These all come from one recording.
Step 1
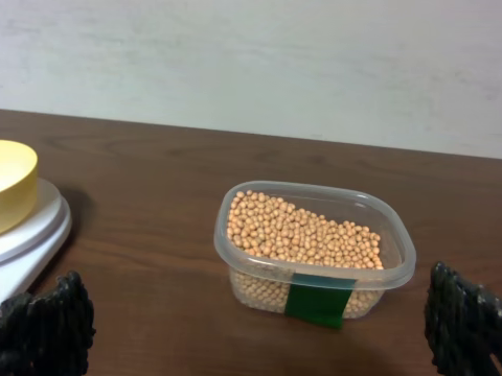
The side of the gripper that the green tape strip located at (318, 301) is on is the right.
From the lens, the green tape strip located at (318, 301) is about 27 cm away.
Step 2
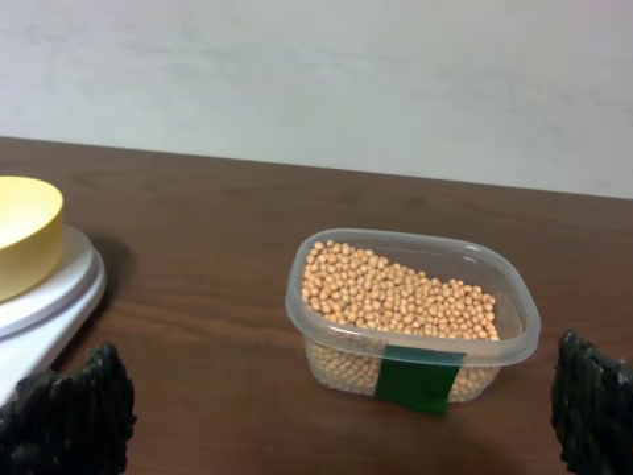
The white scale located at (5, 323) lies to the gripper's left.
